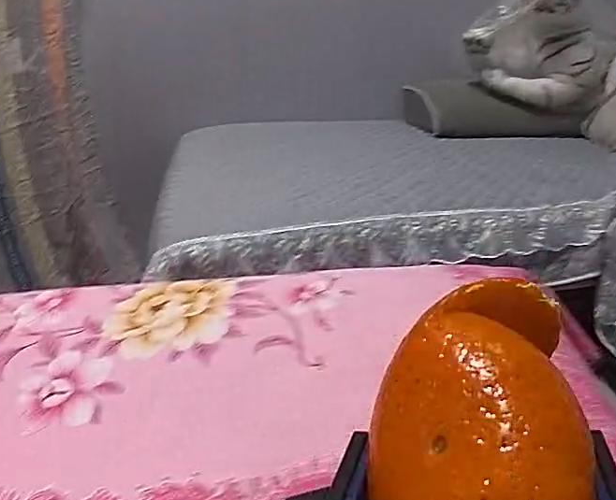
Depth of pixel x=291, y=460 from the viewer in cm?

36 cm

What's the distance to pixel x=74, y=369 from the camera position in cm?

47 cm

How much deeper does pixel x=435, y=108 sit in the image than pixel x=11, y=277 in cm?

39 cm

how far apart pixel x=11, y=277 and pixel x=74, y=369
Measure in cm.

106 cm

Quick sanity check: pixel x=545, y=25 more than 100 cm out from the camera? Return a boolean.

True

